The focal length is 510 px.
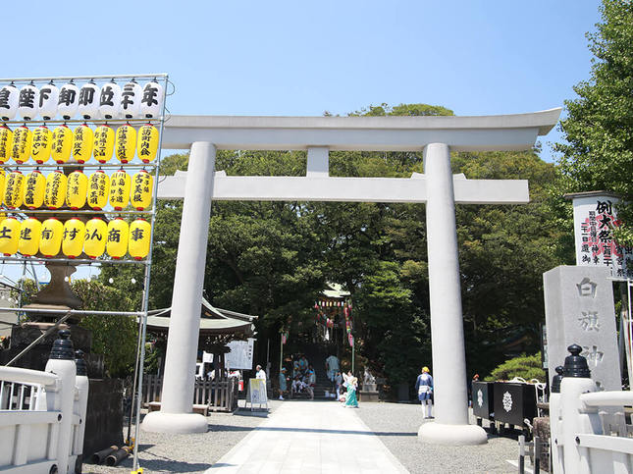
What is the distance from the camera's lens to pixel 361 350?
97.3 ft

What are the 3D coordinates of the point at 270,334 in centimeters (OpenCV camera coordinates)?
(-276, 580, 3064)

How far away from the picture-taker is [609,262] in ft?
34.4

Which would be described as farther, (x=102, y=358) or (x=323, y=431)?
(x=323, y=431)

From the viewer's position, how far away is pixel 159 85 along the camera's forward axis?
8.17 meters

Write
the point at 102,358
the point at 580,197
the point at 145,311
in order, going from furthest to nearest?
the point at 580,197
the point at 102,358
the point at 145,311

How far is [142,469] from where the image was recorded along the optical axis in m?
6.91

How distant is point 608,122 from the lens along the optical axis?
43.6 feet

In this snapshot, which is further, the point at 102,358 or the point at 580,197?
the point at 580,197

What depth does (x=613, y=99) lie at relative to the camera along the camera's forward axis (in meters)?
13.2

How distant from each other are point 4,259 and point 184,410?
4741 millimetres

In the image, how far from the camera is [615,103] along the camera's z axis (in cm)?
1302

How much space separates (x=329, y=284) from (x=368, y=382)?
981 centimetres

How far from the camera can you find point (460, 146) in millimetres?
11758

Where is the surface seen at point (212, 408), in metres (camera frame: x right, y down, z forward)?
(-3.27, 5.40, 16.12)

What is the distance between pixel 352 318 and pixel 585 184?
16.2 metres

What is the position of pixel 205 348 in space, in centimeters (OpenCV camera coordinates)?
(-384, 387, 1777)

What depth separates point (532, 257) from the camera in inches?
945

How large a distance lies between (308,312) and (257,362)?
5.47m

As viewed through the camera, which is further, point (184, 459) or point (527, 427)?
point (527, 427)

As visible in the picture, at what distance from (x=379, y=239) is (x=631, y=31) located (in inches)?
662

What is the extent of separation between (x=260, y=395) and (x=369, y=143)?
10376 mm

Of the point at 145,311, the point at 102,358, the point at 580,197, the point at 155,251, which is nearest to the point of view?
the point at 145,311
